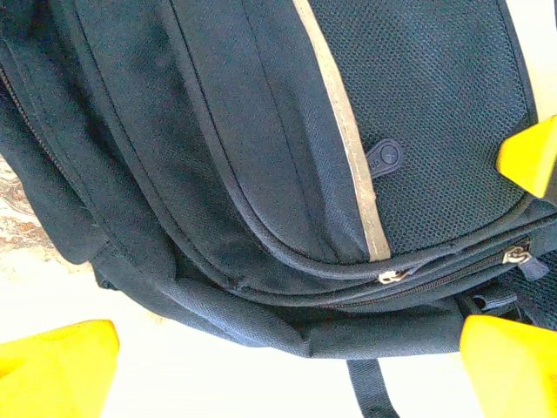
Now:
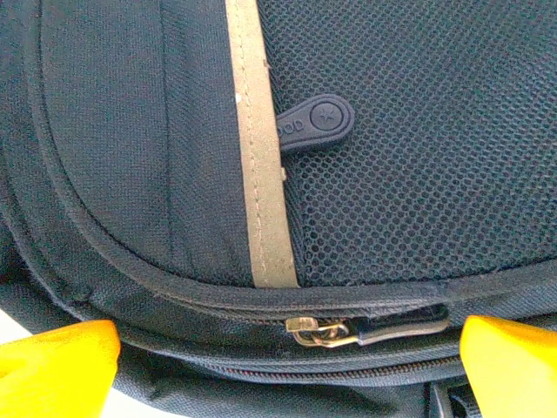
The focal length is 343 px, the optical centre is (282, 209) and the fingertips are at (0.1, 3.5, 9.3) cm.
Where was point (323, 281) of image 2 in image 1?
[400, 252]
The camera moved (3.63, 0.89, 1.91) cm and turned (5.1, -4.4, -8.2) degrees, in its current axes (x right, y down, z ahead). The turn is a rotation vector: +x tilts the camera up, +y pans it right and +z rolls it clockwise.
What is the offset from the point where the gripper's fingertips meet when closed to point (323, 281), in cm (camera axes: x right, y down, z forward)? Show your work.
Same point in image 1: (400, 252)
Lens distortion: small
Corrected for the turn = (400, 252) rotated by (-5.1, 4.4, 8.2) degrees = (423, 304)
Shift in x = 423 − 323 = 100 px
Pixels from centre = 423 − 282 = 141 px
Depth = (focal length × move right − pixels from centre × move ahead) / shift = (343 × 3.63 − 141 × 1.91) / 100 = (1245.09 − 269.31) / 100 = 975.78 / 100 = 9.8 cm
Right of the camera = (x − centre x) × depth / focal length = (323 − 282) × 9.8 / 343 = 1.2 cm
Down from the camera = (y − centre y) × depth / focal length = (281 − 209) × 9.8 / 343 = 2.1 cm
From the fingertips = (right, down, depth) − fingertips = (1.2, 2.1, 9.8) − (0.1, 3.5, 9.3) = (1.1, -1.4, 0.5) cm
Is that point where the fingertips would close? maybe
